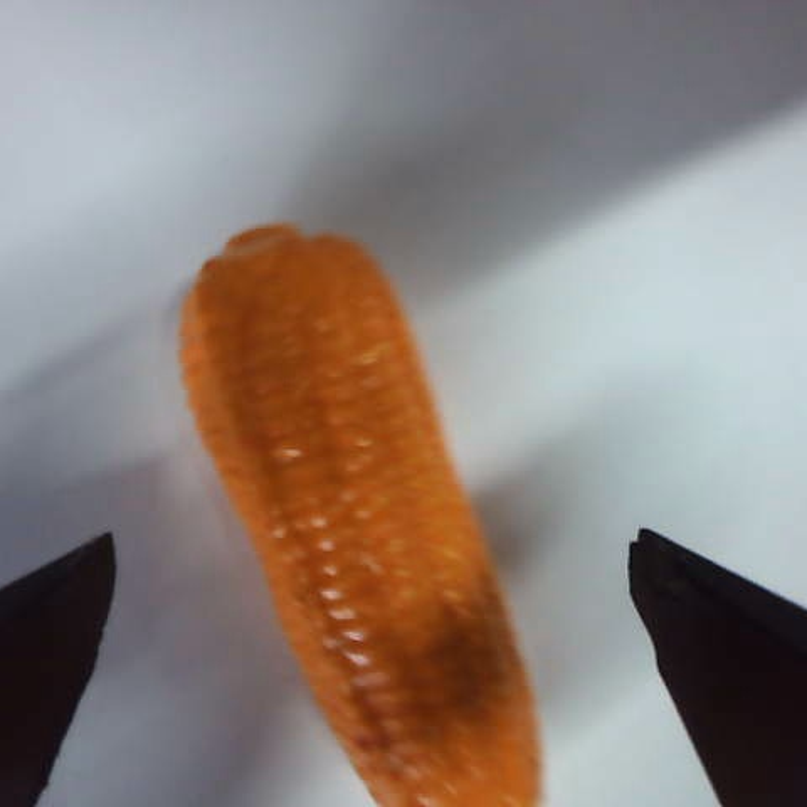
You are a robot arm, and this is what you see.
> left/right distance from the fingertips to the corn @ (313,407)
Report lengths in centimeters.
1.1 cm left
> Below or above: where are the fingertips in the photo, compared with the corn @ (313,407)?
below
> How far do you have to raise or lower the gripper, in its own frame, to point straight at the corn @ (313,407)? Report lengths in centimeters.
2.4 cm up
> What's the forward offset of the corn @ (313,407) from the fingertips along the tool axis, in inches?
0.5 in
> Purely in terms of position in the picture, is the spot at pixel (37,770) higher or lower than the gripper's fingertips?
lower
